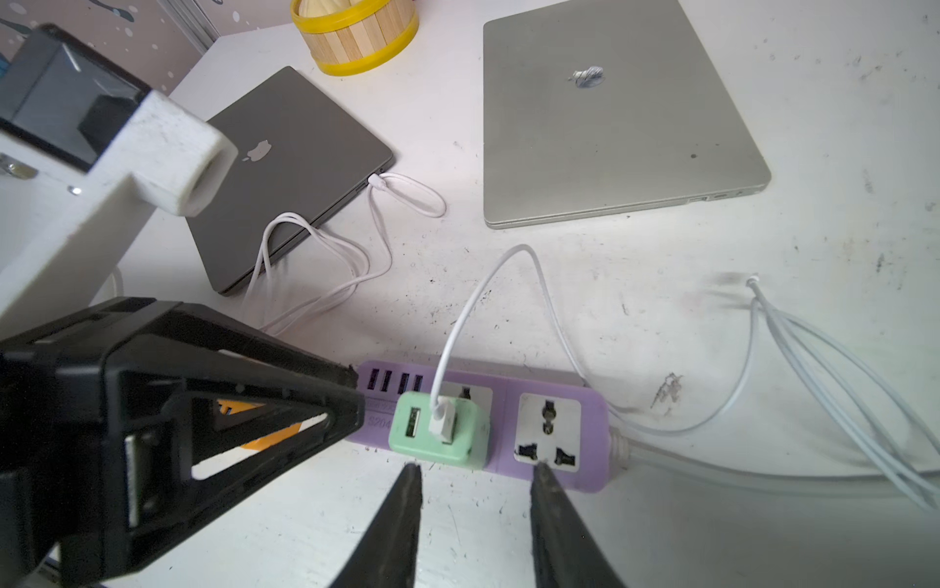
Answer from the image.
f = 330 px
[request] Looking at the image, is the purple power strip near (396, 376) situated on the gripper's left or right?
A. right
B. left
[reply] B. left
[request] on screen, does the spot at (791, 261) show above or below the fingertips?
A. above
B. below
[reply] A. above
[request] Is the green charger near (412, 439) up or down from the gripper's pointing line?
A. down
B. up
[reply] A. down
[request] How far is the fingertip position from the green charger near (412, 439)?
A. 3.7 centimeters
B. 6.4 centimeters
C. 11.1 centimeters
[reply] B. 6.4 centimeters
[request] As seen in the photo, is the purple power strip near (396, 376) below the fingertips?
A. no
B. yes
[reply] A. no
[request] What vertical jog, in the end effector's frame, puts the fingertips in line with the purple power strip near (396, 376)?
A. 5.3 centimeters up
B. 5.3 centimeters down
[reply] B. 5.3 centimeters down
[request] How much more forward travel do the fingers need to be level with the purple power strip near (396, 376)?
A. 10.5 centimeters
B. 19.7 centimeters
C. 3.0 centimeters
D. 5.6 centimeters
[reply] A. 10.5 centimeters
